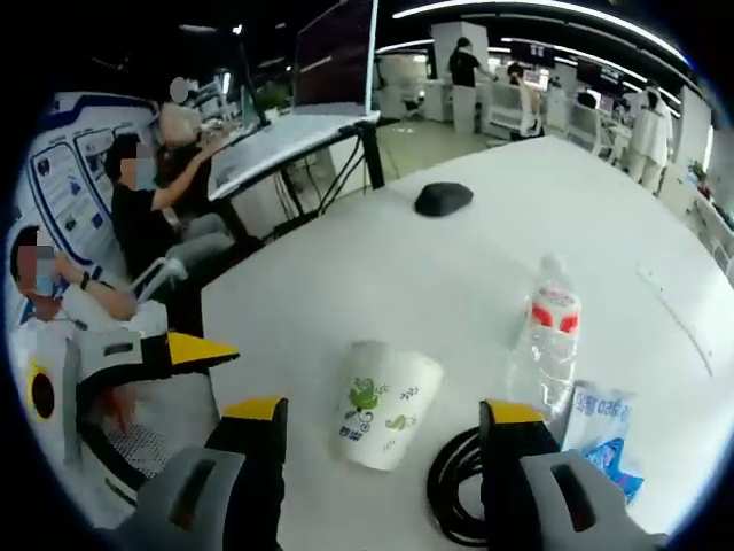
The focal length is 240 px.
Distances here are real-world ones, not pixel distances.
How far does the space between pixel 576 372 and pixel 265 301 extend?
371 millimetres

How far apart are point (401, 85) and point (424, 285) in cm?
473.9

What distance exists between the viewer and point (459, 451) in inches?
5.89

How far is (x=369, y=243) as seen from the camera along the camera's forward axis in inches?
12.93

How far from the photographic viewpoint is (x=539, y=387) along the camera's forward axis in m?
0.142

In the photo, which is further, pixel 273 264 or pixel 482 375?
pixel 273 264

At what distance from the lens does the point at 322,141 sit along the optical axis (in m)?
0.277

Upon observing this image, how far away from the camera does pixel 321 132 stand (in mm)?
269

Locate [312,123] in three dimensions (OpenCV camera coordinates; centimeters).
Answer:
(-10.9, -26.6, 32.1)

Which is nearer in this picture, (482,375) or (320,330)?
(482,375)

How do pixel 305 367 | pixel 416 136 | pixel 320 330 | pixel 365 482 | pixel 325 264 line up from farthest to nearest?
pixel 416 136 → pixel 325 264 → pixel 320 330 → pixel 305 367 → pixel 365 482

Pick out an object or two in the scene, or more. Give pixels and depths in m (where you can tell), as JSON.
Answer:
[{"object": "blue-white packet", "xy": [596, 419]}, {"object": "clear bottle", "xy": [548, 333]}, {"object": "cup", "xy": [385, 404], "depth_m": 0.139}, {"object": "black mouse", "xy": [443, 198], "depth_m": 0.332}]

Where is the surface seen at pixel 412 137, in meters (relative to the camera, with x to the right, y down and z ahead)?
(0.445, -1.982, 2.770)

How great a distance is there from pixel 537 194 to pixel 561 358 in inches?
14.11

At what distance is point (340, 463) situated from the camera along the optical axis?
162 mm

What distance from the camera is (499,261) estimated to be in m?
0.276

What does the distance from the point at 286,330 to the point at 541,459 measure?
0.261m

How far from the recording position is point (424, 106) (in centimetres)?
315.7
